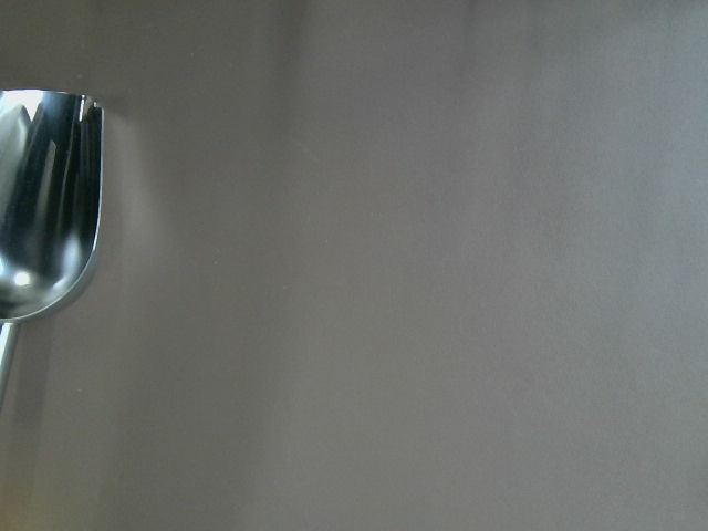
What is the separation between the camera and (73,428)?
329 millimetres

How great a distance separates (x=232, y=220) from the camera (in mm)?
326

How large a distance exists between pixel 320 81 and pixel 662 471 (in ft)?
1.073

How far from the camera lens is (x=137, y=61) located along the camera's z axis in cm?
32.7

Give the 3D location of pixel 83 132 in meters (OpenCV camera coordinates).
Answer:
(-0.173, -0.084, 0.325)

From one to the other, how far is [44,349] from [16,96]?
0.162 metres

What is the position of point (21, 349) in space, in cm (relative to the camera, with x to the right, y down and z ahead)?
(-21.6, 5.5, 33.0)

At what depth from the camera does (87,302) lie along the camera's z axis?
329 mm

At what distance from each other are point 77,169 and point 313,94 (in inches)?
6.19

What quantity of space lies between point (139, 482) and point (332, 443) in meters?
0.127

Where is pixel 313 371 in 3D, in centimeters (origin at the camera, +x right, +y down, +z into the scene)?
(-2.7, 6.8, 32.5)

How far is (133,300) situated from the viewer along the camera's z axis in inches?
12.92

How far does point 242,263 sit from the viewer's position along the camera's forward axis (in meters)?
0.326

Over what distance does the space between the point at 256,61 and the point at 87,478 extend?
28.9cm

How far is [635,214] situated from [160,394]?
0.321 metres

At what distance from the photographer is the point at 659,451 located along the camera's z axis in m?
0.320

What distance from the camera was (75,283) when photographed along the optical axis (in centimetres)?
32.8

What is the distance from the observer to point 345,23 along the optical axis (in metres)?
0.324
